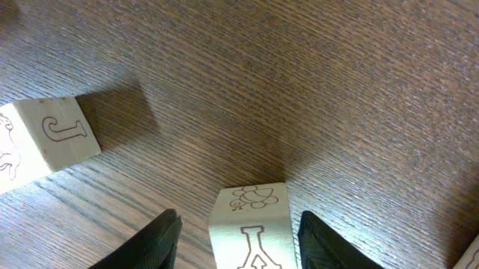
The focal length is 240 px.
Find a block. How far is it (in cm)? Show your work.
Pixel: (250, 229)
Edges: (210, 234), (291, 225)
Size in pixels = √((291 - 210)² + (234 - 225)²) = 81 px
Physical size ≈ 2.9 cm
Distance = focal length · physical size / size in pixels = 240 · 2.9 / 81 = 8.6 cm
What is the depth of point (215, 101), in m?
0.11
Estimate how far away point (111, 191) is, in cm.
12.7
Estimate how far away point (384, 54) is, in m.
0.10
